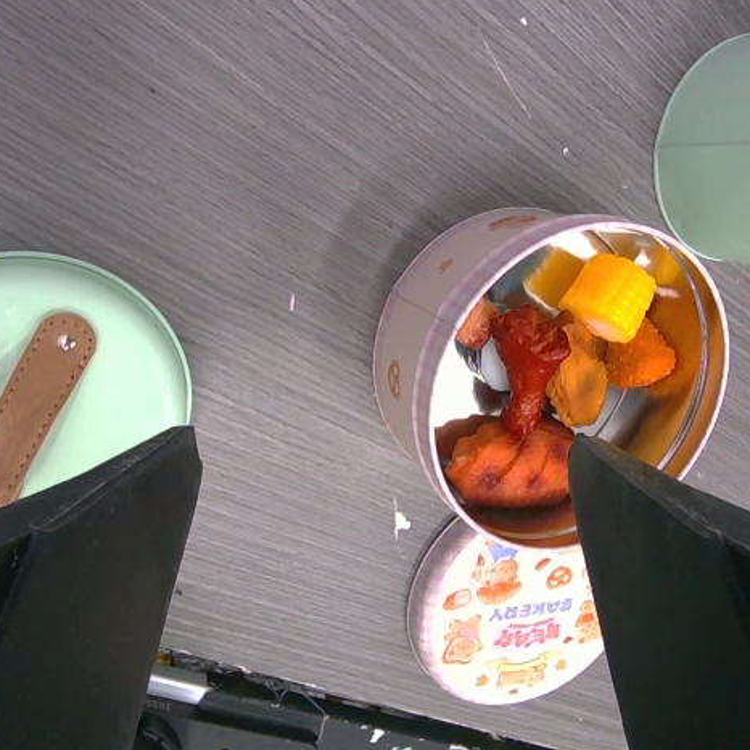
**If the gripper's shell got scuffed by the printed bakery lid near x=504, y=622, which side, right or left in the camera's view, would the scuff most likely be on?
A: right
B: left**
A

**To set a sponge in the opposite half of the image from the printed bakery lid, should the robot put it in the right or left half?
A: right
B: left**
B

